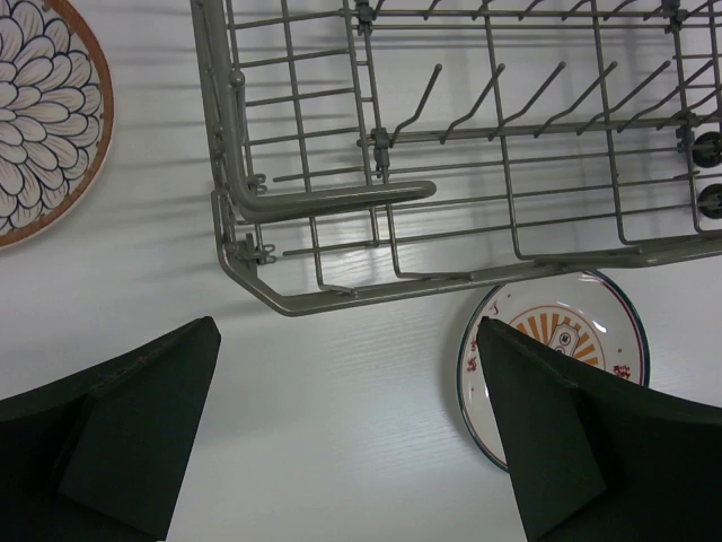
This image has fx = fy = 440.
For the quickest grab of the plate at column 578, row 313, should the gripper parked at the left or right edge of the picture be used?
Right
Would the rack at column 246, row 208 be left of centre in a horizontally flipped copy of this image?
No
If someone blew on the plate at column 578, row 313 from the side facing the middle of the photo, which way would it drift in the image, right or left?
Right
